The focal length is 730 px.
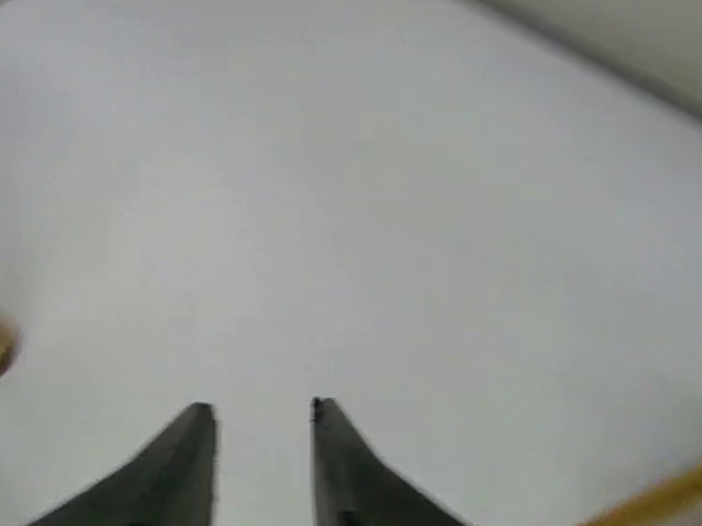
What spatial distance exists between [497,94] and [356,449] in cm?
50.9

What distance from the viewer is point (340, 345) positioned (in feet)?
1.558

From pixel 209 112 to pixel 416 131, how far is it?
0.540 ft

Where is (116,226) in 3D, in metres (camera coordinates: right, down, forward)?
(-0.174, -0.027, 0.529)

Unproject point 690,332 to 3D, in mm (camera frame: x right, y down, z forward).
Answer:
(214, 45, 475)

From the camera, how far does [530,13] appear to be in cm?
62.8

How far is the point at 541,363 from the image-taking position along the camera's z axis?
0.465 m

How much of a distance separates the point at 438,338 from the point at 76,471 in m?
0.247

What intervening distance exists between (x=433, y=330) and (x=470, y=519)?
12.3 centimetres

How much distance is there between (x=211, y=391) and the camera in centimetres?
46.0

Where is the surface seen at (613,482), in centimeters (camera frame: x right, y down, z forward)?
(15.2, 12.9, 42.6)

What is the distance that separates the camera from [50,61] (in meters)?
0.621

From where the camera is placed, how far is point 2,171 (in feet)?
1.838

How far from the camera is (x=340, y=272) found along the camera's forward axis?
50.4 centimetres

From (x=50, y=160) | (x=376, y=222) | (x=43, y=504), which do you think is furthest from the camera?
(x=50, y=160)

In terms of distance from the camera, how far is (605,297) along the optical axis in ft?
1.603

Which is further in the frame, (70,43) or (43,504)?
(70,43)

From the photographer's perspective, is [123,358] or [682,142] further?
[682,142]

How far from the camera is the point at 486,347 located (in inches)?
18.59

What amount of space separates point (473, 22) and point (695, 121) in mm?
190

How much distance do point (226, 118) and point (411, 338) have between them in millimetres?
238

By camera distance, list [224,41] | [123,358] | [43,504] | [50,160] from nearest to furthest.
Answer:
[43,504], [123,358], [50,160], [224,41]

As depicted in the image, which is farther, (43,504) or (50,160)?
(50,160)
